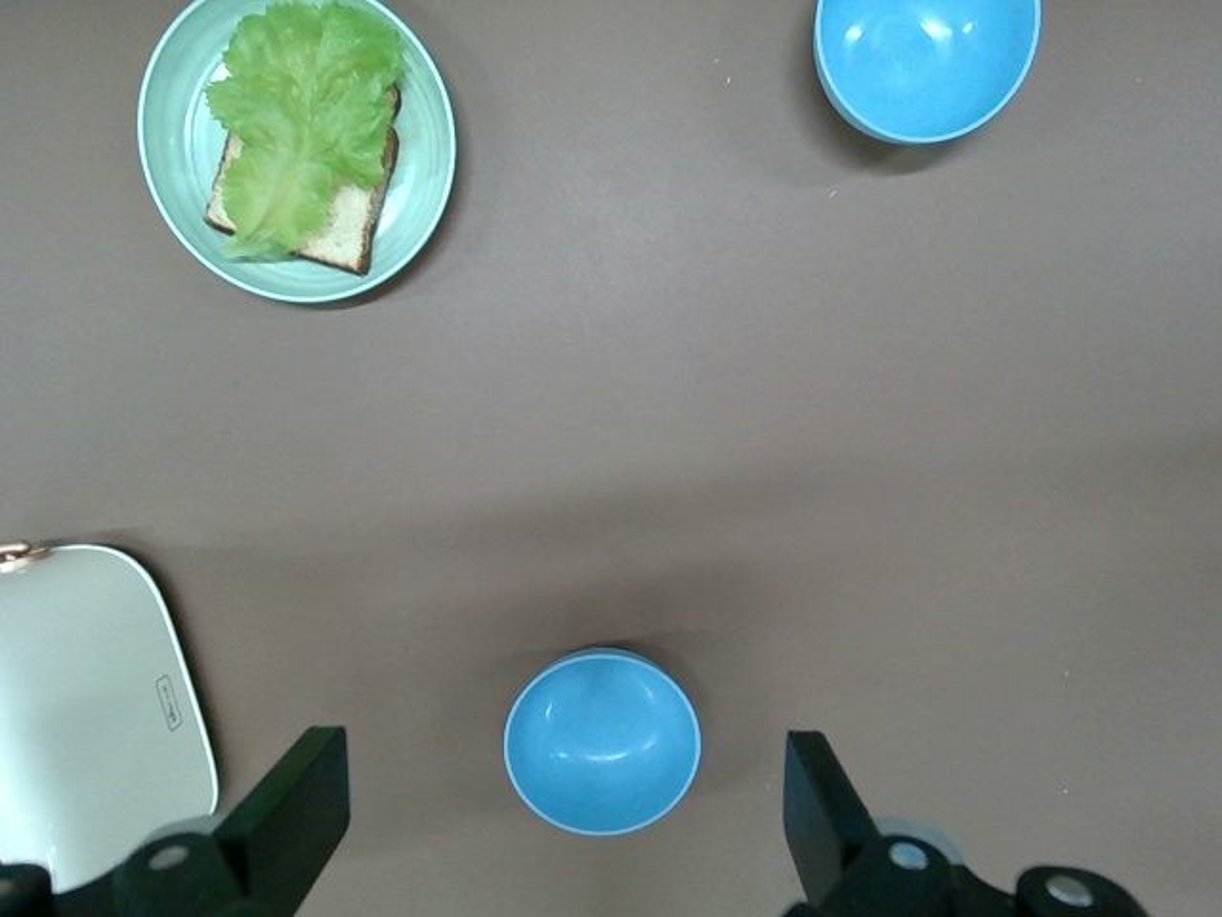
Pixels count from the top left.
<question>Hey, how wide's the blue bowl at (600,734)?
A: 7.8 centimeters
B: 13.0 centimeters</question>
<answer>B</answer>
